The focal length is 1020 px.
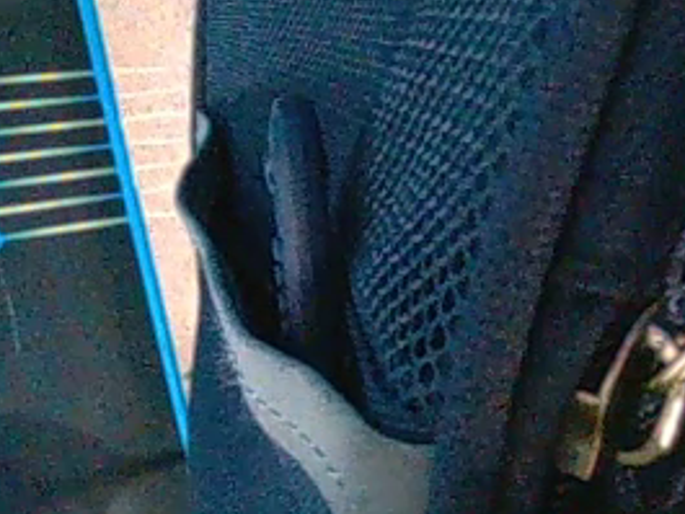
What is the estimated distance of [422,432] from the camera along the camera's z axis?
0.08 metres

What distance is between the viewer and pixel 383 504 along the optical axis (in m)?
0.08

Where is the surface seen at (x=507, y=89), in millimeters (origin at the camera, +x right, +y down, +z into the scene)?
(12, -12, 76)

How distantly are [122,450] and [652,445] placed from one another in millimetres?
669

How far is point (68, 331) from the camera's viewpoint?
709 millimetres

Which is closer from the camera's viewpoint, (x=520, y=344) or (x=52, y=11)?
(x=520, y=344)

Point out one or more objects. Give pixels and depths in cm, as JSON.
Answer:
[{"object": "brass zipper slider", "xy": [644, 396], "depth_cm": 7.4}]

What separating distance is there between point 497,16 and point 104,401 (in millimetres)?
666

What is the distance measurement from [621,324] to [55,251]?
0.68 meters

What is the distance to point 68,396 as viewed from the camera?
702 mm

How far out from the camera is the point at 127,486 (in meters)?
0.71

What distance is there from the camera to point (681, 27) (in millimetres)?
68

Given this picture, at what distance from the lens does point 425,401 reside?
0.266 ft

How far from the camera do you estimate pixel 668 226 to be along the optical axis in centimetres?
7.1

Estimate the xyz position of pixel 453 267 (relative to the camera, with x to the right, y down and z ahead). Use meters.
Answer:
(0.009, 0.001, 0.080)

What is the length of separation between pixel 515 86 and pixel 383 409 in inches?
1.17

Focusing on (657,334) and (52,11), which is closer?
(657,334)
